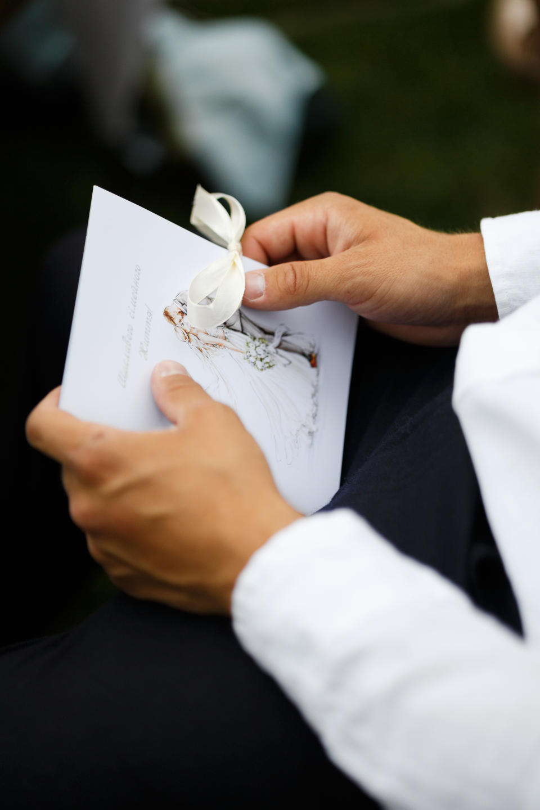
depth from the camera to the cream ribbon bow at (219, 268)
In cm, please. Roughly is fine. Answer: Roughly 49 cm.
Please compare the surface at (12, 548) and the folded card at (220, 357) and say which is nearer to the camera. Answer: The folded card at (220, 357) is nearer.
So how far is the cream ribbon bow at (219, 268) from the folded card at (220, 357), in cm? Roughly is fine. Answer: My estimate is 5 cm.
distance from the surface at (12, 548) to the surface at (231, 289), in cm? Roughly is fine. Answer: Around 26 cm, point to point.
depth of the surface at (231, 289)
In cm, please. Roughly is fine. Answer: Roughly 49 cm from the viewpoint.
